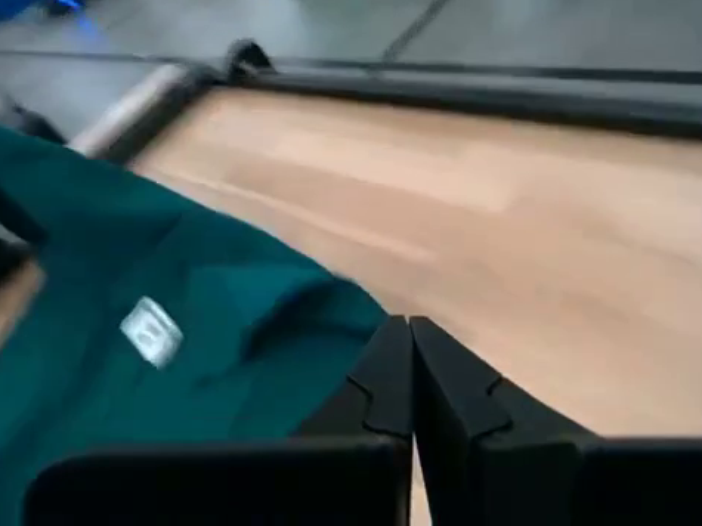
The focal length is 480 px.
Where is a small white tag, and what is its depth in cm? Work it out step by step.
Location: (154, 334)
Edges: (137, 347), (168, 316)
Span in the image = √((168 − 137)² + (347 − 316)²) = 44 px
True span ≈ 3.6 cm
Depth = focal length × true span / span in the image = 480 × 3.6 / 44 = 39.3 cm
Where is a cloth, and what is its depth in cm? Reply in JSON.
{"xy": [68, 395], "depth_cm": 38.9}
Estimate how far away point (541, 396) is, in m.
0.259
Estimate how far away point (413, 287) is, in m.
0.337
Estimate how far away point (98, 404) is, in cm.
37.2
